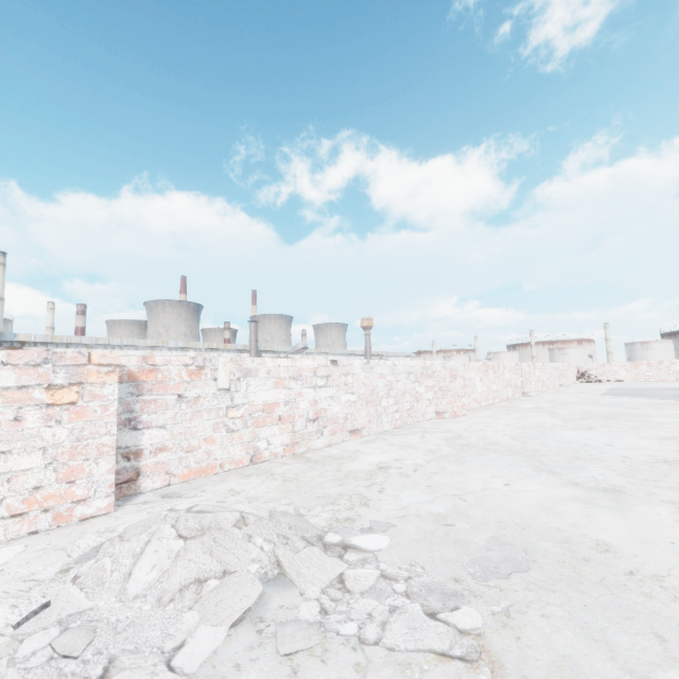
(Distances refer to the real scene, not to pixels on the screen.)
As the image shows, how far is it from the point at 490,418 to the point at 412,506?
3.36 m

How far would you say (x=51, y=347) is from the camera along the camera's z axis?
16.8m

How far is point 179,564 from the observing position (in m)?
1.03

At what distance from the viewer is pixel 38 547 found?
4.43 ft

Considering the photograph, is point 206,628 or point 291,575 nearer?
point 206,628

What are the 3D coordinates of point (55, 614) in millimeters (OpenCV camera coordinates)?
(-781, 757, 934)

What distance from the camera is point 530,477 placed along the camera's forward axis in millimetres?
1998

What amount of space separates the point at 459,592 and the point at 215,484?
1.58 metres

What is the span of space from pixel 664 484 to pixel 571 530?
956mm

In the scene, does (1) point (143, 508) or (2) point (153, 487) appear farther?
(2) point (153, 487)

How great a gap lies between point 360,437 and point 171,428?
190 centimetres

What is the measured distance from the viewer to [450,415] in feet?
15.1

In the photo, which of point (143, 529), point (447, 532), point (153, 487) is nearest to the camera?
point (143, 529)

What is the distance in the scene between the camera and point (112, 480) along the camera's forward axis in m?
1.71

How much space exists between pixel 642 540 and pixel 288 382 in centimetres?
226

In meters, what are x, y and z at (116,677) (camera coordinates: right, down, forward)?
(-0.49, 0.74, 0.74)

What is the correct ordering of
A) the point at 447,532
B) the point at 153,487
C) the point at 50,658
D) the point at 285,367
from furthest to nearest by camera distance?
the point at 285,367, the point at 153,487, the point at 447,532, the point at 50,658

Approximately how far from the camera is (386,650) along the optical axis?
0.79m

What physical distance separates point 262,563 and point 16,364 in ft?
4.55

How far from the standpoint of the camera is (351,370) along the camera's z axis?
11.4 feet

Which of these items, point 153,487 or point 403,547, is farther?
point 153,487

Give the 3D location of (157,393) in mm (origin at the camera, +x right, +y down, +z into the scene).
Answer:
(-1118, 329, 2086)

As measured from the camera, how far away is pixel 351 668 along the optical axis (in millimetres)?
741
